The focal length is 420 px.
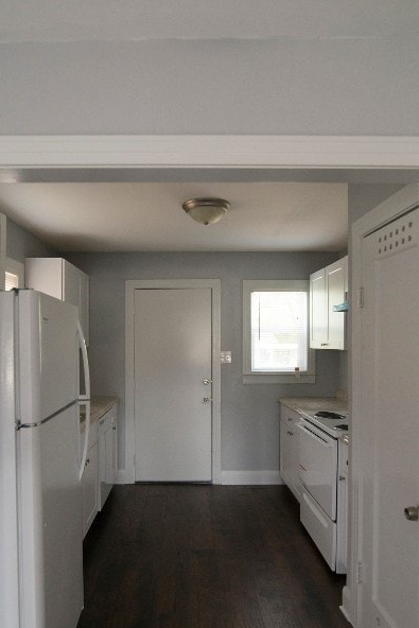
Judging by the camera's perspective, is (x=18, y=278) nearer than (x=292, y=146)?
No

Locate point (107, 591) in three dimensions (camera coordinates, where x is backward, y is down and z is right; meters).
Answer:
(-2.41, 1.67, -0.61)

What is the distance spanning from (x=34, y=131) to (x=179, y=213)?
1835 millimetres

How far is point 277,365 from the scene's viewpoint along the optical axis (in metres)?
4.46

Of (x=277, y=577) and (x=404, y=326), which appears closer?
(x=404, y=326)

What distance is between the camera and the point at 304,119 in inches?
50.1

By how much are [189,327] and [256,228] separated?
1.37 metres

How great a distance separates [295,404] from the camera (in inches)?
154

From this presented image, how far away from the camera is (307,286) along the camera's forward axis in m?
4.50

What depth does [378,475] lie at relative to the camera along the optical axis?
1917 millimetres

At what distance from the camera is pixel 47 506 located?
160 cm

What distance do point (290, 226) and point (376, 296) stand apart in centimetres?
156

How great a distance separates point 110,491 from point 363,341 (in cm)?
307

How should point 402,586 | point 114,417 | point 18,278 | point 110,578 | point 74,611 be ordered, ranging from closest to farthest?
point 402,586, point 74,611, point 110,578, point 18,278, point 114,417

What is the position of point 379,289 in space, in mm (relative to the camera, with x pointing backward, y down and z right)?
(-1996, -113, 795)

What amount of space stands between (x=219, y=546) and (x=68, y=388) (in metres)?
1.83

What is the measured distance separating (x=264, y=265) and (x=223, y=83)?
3.29m

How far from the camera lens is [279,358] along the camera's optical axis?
4.46 metres

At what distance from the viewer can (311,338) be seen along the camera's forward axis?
430 cm

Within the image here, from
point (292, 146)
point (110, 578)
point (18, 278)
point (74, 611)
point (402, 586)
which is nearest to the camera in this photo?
point (292, 146)

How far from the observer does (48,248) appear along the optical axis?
13.4ft

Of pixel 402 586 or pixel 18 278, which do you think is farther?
pixel 18 278

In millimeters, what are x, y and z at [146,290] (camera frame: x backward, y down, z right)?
(-4440, -244, -663)
